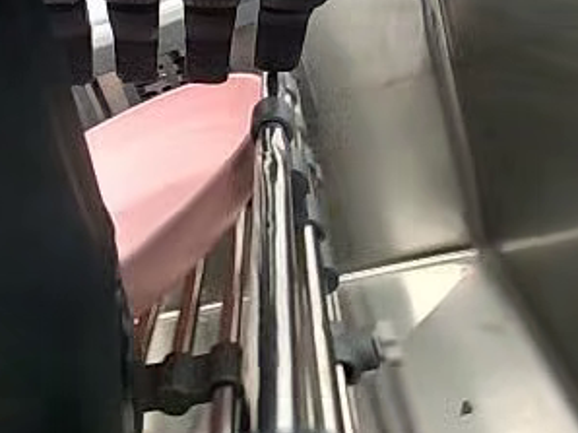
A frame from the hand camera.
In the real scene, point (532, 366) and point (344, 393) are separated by 0.267 m, point to point.
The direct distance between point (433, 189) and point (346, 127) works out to 0.062 m.
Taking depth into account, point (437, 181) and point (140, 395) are 0.290 m apart.
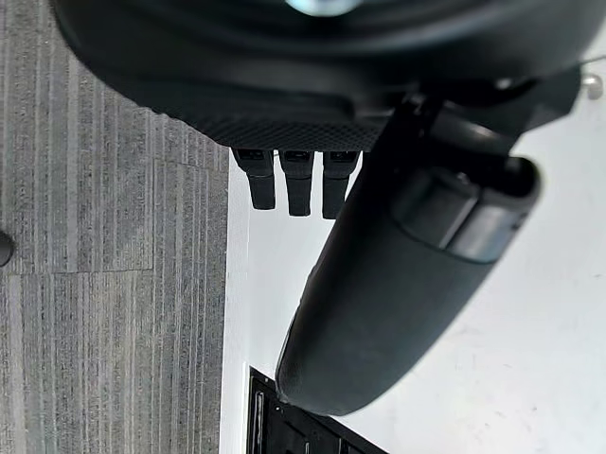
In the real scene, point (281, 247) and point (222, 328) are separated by 0.286 m, point to point.
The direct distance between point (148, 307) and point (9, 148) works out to 0.332 m.
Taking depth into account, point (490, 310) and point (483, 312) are 0.008 m apart.
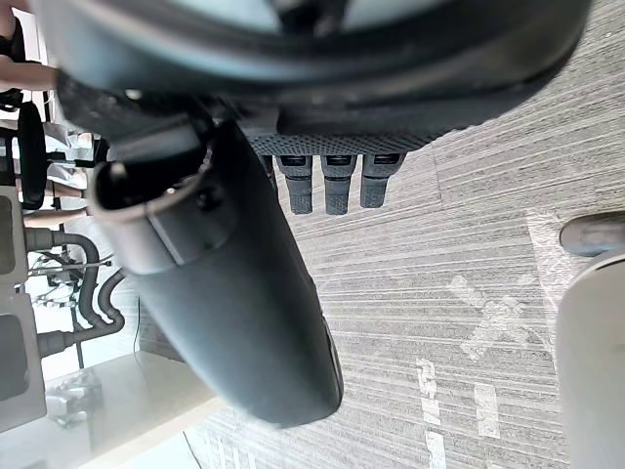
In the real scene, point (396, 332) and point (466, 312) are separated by 0.170 m, point to point.
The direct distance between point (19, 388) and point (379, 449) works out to 0.965 m.
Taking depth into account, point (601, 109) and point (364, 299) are 0.568 m apart.
